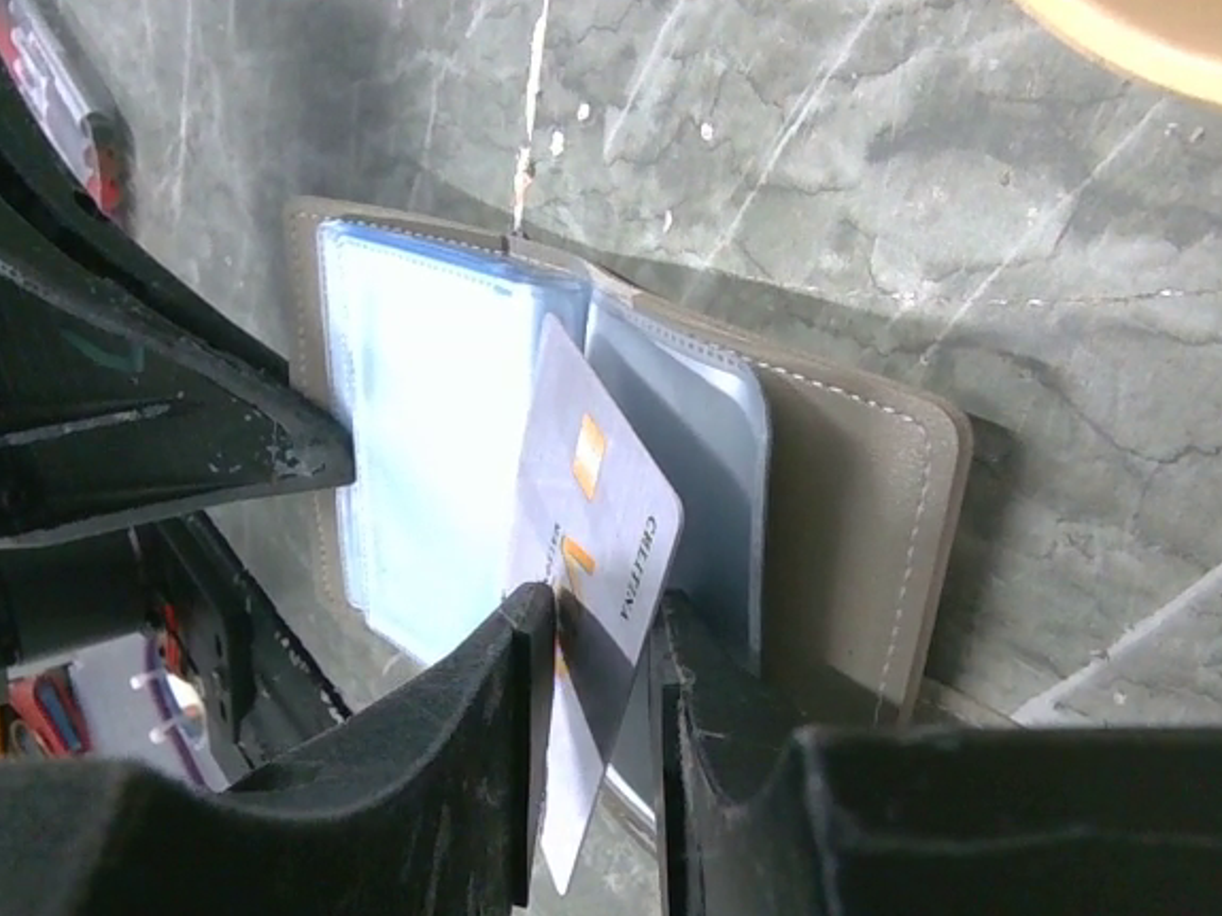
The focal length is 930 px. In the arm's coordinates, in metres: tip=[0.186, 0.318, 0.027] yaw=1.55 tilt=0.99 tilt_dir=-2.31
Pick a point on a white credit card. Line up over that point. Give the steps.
White credit card: pixel (598, 511)
Where the gripper would land: (601, 606)
Gap right in the picture: about 0.004 m
Gap up in the picture: about 0.017 m
Picture right, in the arm's axes = (cos(yaw), sin(yaw)) = (cos(1.55), sin(1.55)) = (0.021, 1.000)
Picture up, in the arm's axes = (-sin(yaw), cos(yaw)) = (-1.000, 0.021)
Move = gap right * picture right + gap up * picture up = 0.004 * (0.021, 1.000) + 0.017 * (-1.000, 0.021) = (-0.017, 0.004) m
Target = tip + move = (0.186, 0.318) + (-0.017, 0.004) = (0.169, 0.322) m
Distance to move = sqrt((-0.017)^2 + 0.004^2) = 0.017 m
Lined up before moving (within 0.02 m)? 0.017 < 0.02, so yes
